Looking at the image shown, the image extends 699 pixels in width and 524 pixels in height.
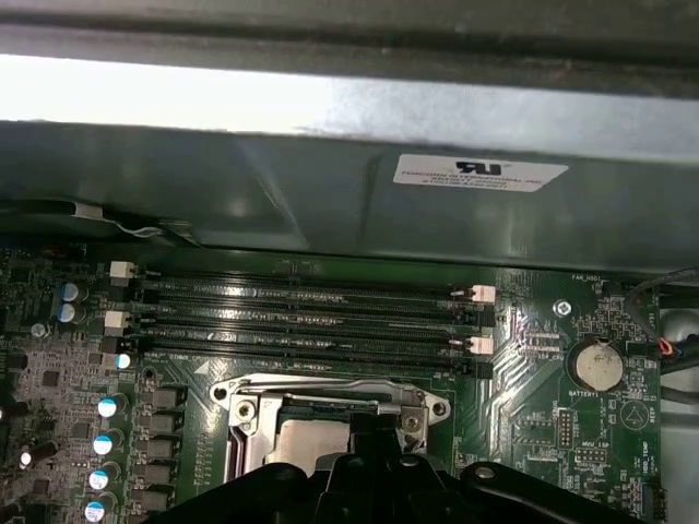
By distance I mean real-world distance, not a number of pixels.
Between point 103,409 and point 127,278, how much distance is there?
0.055 m

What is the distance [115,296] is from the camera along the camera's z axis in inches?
6.82

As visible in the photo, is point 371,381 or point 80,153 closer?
point 80,153

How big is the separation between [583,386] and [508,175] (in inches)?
5.60

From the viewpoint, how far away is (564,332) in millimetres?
189

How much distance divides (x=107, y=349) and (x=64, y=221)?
0.052 metres

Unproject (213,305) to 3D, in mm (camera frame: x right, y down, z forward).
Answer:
(-58, 17, 189)

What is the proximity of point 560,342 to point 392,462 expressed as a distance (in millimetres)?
110

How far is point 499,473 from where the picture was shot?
0.106 meters

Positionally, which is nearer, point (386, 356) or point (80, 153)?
point (80, 153)

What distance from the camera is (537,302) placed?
190 millimetres

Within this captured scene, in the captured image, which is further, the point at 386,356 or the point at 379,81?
the point at 386,356

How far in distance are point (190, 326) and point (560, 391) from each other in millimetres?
162

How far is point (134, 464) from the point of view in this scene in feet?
0.596

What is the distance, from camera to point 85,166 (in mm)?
109

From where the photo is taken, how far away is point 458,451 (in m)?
0.183

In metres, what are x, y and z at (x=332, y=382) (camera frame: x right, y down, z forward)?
(-0.006, 0.049, 0.184)

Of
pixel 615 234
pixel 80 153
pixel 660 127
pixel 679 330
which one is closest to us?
pixel 660 127

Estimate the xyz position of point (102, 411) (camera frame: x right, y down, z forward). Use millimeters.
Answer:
(-101, 59, 177)

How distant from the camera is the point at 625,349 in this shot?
188mm

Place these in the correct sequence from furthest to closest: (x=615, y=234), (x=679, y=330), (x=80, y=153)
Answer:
(x=679, y=330)
(x=615, y=234)
(x=80, y=153)

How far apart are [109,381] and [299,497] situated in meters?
0.124

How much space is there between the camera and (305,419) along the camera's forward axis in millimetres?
179
